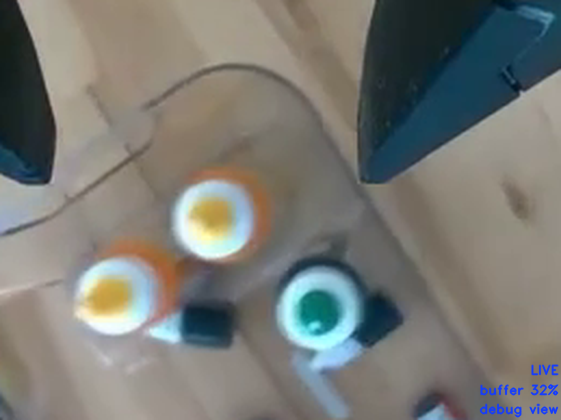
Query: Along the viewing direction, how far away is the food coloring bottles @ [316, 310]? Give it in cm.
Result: 23.7 centimeters
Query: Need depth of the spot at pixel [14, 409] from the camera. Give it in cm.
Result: 36.1 centimeters
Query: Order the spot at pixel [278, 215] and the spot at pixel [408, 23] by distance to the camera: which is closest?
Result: The spot at pixel [408, 23]
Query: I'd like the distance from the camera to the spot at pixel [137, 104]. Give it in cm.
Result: 34.6 centimeters
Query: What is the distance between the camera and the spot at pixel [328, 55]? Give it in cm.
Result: 33.5 centimeters
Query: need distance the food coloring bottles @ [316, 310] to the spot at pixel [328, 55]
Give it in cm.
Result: 14.4 centimeters
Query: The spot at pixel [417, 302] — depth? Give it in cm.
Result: 33.6 centimeters
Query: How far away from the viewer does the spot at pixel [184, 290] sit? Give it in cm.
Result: 33.0 centimeters
